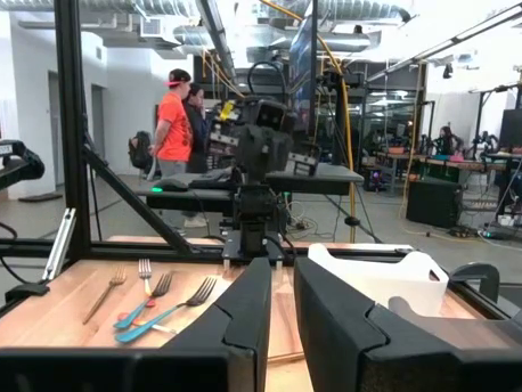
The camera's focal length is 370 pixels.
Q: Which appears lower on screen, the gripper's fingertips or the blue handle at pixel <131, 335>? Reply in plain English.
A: The blue handle at pixel <131, 335> is lower in the photo.
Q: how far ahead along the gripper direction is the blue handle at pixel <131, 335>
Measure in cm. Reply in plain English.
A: 29 cm along the approach axis.
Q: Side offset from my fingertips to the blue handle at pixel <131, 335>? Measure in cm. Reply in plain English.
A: From here, 17 cm left.
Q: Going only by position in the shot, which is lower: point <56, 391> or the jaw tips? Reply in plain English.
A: Point <56, 391> is lower in the shot.
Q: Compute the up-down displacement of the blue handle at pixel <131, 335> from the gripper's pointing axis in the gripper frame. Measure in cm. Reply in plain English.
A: Should be 27 cm down.
